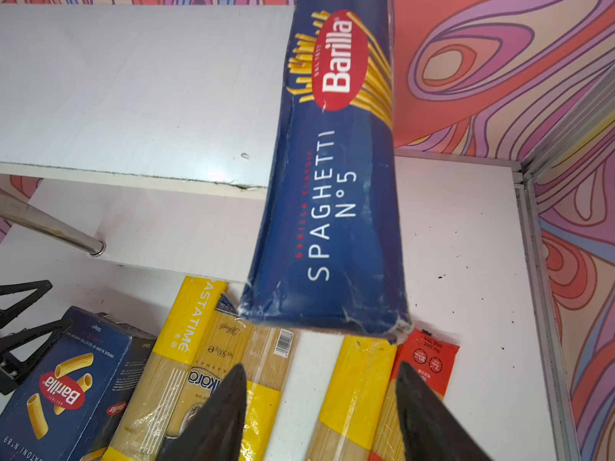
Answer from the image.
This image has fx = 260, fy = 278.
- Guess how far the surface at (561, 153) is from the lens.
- 49.9 cm.
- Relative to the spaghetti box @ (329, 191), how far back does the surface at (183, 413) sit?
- 30.2 cm.
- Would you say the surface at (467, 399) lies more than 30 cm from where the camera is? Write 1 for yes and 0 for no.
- 1
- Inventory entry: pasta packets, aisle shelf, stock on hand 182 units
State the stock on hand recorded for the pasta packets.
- 182 units
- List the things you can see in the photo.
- Blue Barilla pasta boxes, yellow and clear pasta packets, a red packet, white shelves, a metal pole, a swirl-patterned wall and dark gripper fingers.
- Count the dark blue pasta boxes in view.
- two
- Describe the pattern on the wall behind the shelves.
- colourful swirls
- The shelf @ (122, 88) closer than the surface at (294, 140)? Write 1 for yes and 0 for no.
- 0
